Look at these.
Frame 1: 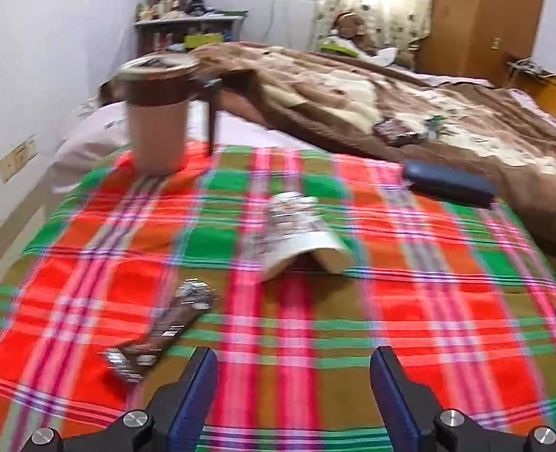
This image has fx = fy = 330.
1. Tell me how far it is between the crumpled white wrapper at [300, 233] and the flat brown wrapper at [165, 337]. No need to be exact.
5 inches
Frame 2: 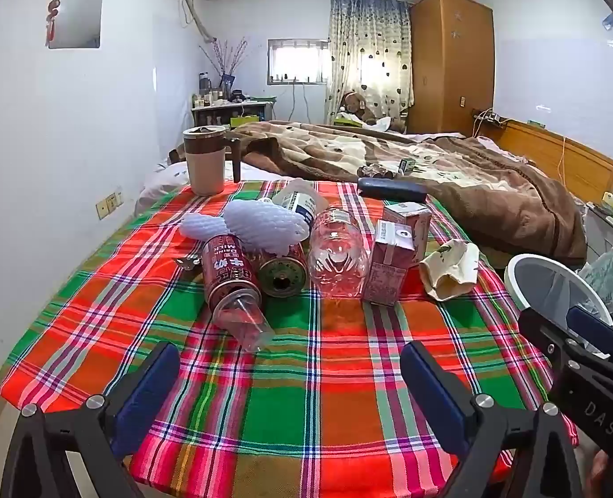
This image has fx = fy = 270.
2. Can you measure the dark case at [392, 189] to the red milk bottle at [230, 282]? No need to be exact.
16 inches
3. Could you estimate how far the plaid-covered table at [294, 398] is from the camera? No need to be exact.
7 inches
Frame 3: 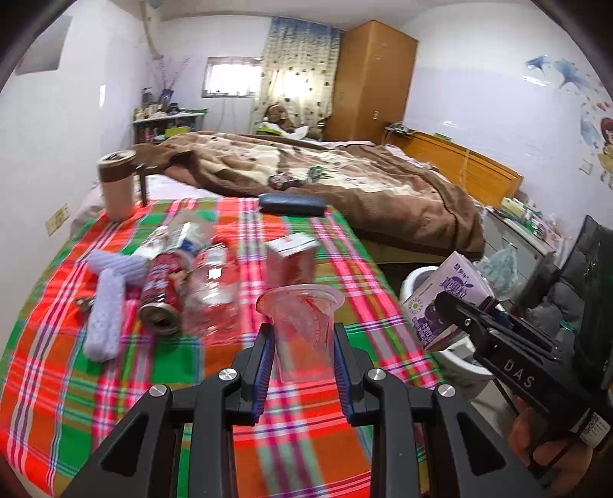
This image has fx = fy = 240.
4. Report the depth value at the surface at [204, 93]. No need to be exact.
74 inches
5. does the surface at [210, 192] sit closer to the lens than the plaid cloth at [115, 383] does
No
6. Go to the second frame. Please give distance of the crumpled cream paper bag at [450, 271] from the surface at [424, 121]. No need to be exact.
94 inches
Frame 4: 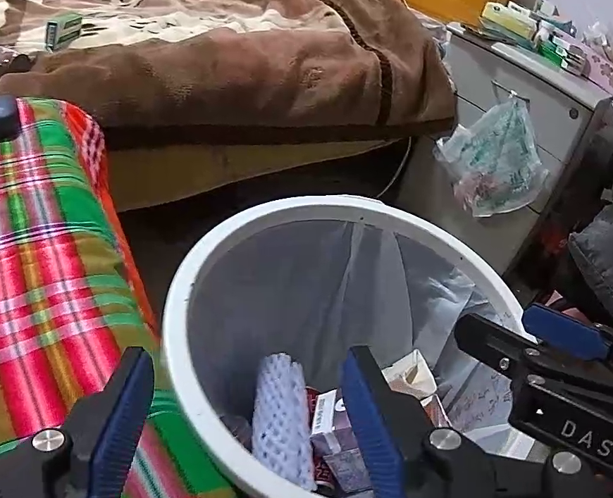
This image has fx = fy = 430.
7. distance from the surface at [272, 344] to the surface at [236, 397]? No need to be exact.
2 inches
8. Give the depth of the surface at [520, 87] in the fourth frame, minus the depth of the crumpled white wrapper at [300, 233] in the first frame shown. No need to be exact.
22 inches
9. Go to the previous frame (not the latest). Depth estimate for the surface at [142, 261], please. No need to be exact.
9 inches
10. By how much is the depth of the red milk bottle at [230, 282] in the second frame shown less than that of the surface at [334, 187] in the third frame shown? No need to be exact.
25 inches
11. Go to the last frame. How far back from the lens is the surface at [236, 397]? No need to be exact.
12 inches
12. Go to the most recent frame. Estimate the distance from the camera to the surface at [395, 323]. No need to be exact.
14 inches
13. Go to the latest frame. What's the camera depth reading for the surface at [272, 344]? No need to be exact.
13 inches
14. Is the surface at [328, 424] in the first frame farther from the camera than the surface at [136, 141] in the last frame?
No
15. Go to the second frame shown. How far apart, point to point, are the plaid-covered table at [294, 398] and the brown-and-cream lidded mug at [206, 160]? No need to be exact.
18 inches
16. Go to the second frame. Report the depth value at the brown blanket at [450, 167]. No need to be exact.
45 inches
